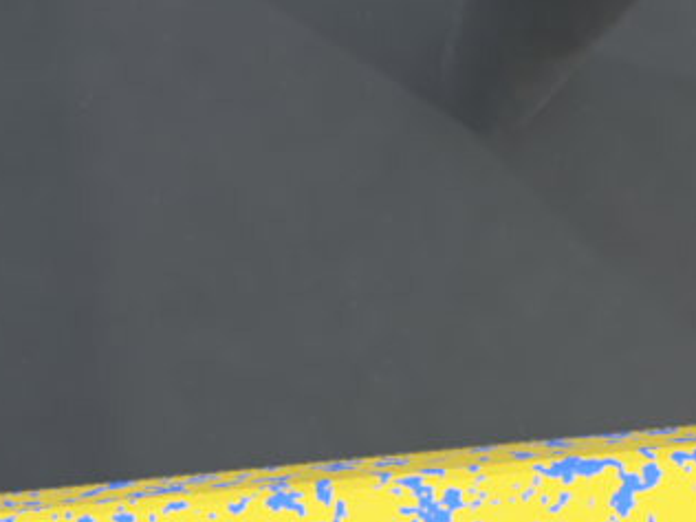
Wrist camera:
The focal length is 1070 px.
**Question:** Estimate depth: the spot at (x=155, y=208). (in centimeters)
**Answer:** Around 91.5 centimeters.

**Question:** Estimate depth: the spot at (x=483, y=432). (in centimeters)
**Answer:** Around 90.3 centimeters.

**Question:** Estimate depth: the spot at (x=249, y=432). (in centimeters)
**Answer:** Around 90.8 centimeters.

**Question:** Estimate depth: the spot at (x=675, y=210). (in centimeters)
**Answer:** Around 90.3 centimeters.

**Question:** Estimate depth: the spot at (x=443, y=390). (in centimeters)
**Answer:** Around 90.4 centimeters.

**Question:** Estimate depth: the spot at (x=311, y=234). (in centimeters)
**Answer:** Around 91.1 centimeters.

